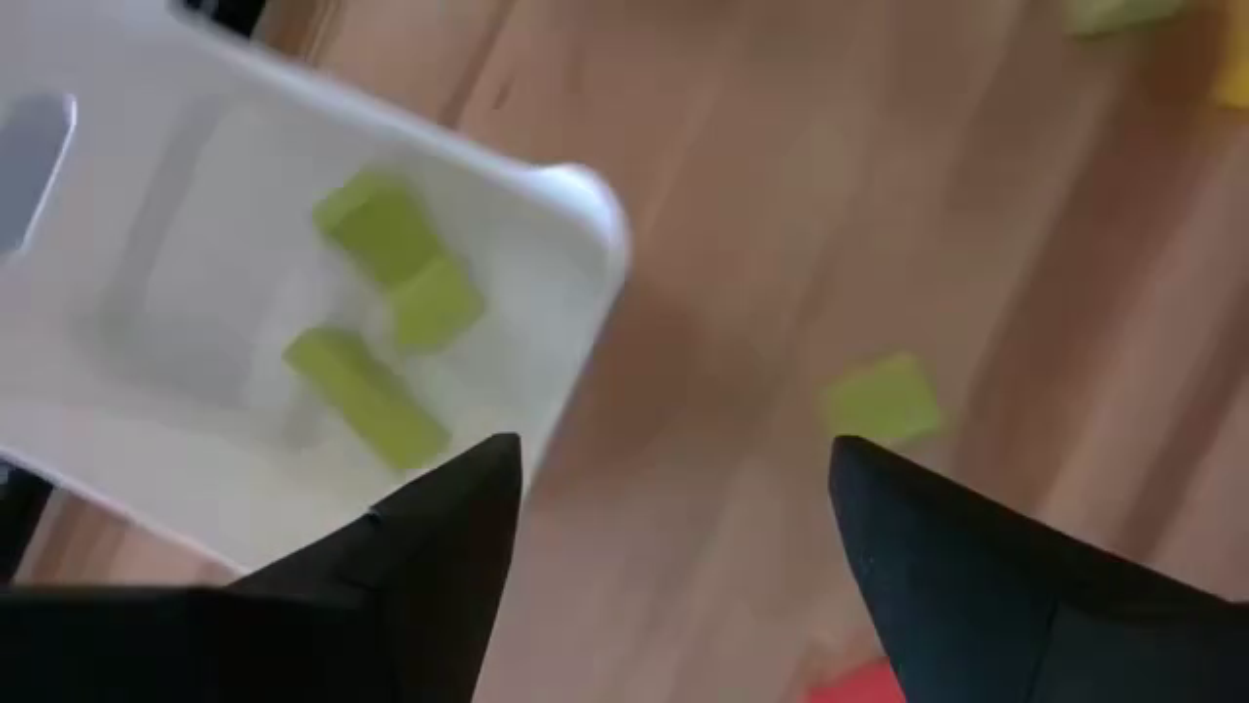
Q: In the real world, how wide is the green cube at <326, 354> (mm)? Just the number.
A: 23
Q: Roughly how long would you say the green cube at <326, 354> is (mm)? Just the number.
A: 62
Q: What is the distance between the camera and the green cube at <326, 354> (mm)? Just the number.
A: 223
